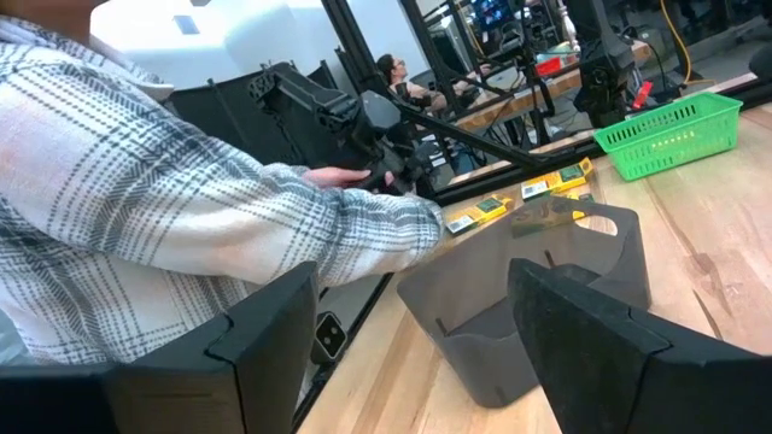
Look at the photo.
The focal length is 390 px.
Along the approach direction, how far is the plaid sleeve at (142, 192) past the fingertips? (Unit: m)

0.212

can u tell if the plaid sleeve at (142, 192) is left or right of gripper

left

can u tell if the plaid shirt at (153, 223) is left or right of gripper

left

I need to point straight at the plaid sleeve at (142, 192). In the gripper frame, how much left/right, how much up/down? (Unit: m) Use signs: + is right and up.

-0.212, -0.037

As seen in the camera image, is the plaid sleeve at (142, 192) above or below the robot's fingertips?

above

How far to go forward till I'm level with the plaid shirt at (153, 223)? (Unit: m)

0.207

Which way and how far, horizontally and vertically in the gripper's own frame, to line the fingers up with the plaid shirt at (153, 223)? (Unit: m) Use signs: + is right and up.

-0.206, -0.063

